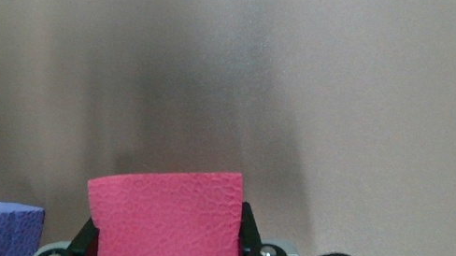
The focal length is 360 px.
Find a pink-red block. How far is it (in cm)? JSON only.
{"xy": [165, 209], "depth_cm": 13.3}
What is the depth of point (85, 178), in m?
0.195
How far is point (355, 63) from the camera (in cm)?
19.7
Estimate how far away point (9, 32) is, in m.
0.228
